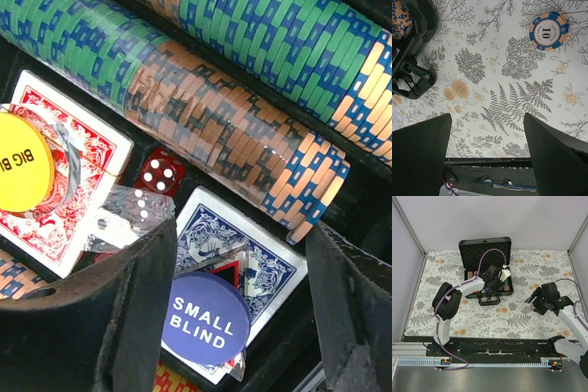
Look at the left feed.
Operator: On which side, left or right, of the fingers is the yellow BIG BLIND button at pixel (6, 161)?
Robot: left
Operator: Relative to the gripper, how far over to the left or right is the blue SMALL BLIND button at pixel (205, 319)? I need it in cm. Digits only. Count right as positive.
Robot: -1.6
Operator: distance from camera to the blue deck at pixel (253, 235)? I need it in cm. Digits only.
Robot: 16.0
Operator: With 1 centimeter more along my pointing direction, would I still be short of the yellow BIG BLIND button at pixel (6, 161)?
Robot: yes
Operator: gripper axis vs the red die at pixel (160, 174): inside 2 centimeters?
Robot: no
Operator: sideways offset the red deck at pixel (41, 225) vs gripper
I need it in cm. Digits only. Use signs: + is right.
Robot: -10.7
